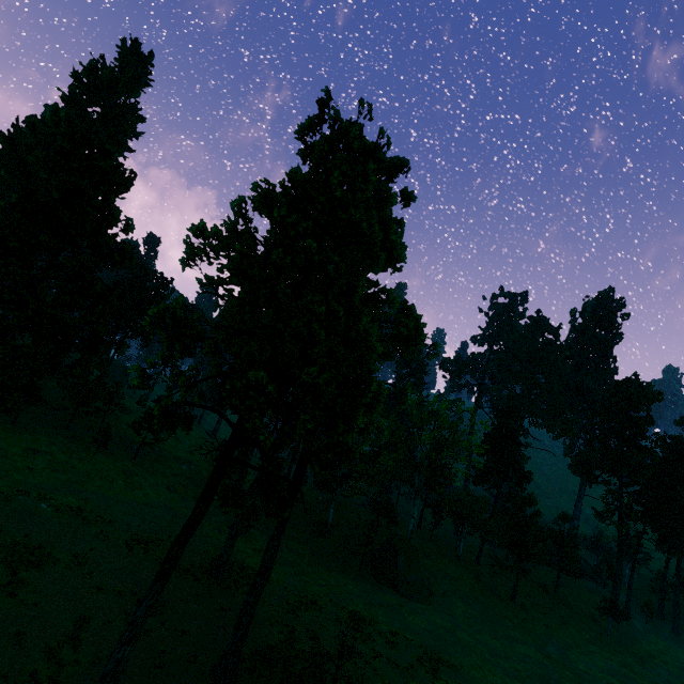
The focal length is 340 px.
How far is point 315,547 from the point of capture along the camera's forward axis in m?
44.1

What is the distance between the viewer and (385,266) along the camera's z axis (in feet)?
53.2

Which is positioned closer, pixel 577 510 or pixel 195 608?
pixel 195 608

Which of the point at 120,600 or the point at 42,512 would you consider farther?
the point at 42,512

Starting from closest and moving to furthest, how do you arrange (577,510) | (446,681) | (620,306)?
(446,681), (577,510), (620,306)

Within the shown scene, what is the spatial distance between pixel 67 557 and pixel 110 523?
19.2 feet

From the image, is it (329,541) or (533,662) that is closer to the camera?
(533,662)

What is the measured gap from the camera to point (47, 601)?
19812 millimetres

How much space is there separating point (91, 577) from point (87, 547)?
133 inches

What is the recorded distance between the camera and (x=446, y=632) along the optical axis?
33750 mm

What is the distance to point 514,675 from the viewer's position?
30.6 metres

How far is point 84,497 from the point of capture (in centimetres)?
3127

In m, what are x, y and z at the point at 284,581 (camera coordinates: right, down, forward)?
(-5.59, 23.46, 33.44)

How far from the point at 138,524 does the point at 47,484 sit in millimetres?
8661

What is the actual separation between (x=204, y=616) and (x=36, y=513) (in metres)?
15.7

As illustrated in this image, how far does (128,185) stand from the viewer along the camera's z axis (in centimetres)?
1997

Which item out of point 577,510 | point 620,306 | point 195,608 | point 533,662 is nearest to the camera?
point 195,608

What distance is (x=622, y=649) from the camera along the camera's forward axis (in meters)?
43.0

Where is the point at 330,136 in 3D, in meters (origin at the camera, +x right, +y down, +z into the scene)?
(-0.54, -9.84, 16.36)

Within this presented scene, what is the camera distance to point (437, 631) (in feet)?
109

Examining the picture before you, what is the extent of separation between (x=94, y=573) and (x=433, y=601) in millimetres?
35668

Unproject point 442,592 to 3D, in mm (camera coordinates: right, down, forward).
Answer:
(12597, 31259, 42656)

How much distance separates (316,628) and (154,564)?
13.7 metres
